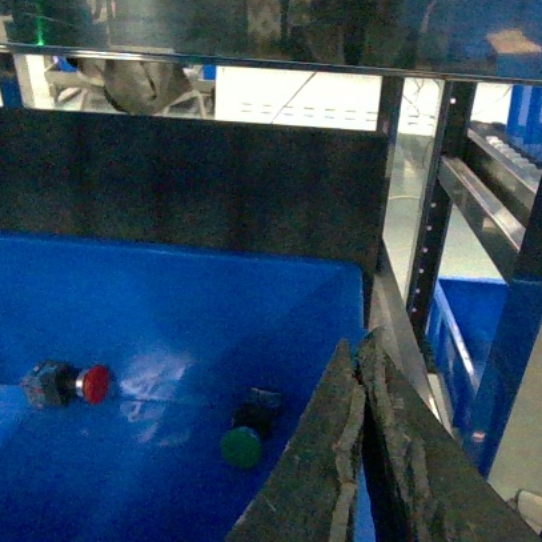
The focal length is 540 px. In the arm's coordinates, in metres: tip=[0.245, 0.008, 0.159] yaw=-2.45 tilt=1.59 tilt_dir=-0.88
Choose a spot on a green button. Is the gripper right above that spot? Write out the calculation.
Green button: pixel (241, 449)
Where the gripper would land: below the image
Gap right in the image: about -0.061 m
Gap up in the image: about 0.230 m
Image right, in the arm's axes = (cos(yaw), sin(yaw)) = (cos(-2.45), sin(-2.45)) = (-0.770, -0.638)
Image up, in the arm's axes = (-sin(yaw), cos(yaw)) = (0.638, -0.770)
Move = gap right * image right + gap up * image up = -0.061 * (-0.770, -0.638) + 0.230 * (0.638, -0.770) = (0.194, -0.138) m
Target = tip + move = (0.245, 0.008) + (0.194, -0.138) = (0.439, -0.130) m
Length of the move = sqrt(0.194^2 + (-0.138)^2) = 0.238 m
Lined up (within 0.02 m)? 0.238 >= 0.02, so no
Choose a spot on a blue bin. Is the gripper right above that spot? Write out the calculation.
Blue bin: pixel (191, 328)
Where the gripper would land: below the image
Gap right in the image: about -0.119 m
Gap up in the image: about 0.319 m
Image right, in the arm's axes = (cos(yaw), sin(yaw)) = (cos(-2.45), sin(-2.45)) = (-0.770, -0.638)
Image up, in the arm's axes = (-sin(yaw), cos(yaw)) = (0.638, -0.770)
Move = gap right * image right + gap up * image up = -0.119 * (-0.770, -0.638) + 0.319 * (0.638, -0.770) = (0.295, -0.170) m
Target = tip + move = (0.245, 0.008) + (0.295, -0.170) = (0.540, -0.162) m
Length of the move = sqrt(0.295^2 + (-0.170)^2) = 0.340 m
Lined up (within 0.02 m)? 0.340 >= 0.02, so no
